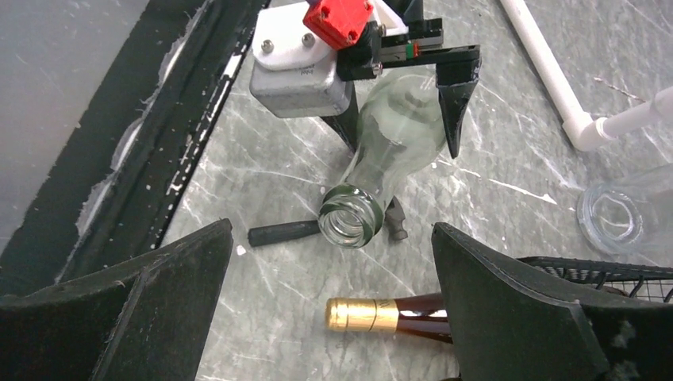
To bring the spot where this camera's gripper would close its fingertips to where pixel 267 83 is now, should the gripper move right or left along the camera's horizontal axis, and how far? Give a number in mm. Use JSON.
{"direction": "left", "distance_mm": 27}

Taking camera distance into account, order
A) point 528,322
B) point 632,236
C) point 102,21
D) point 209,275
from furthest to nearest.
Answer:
1. point 632,236
2. point 102,21
3. point 209,275
4. point 528,322

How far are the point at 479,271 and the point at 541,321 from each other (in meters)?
0.03

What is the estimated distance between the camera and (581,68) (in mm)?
524

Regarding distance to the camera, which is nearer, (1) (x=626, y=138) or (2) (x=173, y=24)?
(2) (x=173, y=24)

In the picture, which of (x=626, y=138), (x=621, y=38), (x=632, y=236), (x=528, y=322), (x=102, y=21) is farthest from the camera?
(x=621, y=38)

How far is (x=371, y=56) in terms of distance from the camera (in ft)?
0.45

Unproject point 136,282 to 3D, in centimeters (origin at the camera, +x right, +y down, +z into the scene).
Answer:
(-5.1, 2.3, 8.5)

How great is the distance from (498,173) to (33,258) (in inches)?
19.70

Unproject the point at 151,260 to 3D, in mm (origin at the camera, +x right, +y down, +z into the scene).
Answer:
(-55, 21, 99)

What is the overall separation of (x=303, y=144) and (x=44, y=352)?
34.1 centimetres

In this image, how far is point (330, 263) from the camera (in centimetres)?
36.3

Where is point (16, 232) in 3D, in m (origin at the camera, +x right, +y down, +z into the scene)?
(-0.292, 0.039, 0.304)

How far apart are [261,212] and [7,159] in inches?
9.36

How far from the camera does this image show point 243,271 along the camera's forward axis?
13.46 inches

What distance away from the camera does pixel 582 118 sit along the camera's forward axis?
0.46 meters

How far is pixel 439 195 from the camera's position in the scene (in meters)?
0.41

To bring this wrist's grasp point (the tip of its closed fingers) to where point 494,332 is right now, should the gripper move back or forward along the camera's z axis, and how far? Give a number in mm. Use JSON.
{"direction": "back", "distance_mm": 62}

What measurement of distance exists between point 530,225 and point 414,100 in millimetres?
274

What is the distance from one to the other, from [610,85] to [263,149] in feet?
1.76

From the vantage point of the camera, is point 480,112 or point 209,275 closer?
point 209,275

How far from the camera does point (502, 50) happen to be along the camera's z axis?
49.7cm

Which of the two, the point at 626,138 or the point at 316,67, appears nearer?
the point at 316,67

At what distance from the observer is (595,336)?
0.05 meters

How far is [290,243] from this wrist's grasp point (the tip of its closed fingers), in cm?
21.9

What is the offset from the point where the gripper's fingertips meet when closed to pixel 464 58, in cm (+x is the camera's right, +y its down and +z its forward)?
(6.7, -8.5, 2.4)

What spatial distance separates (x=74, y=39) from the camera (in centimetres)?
36.2
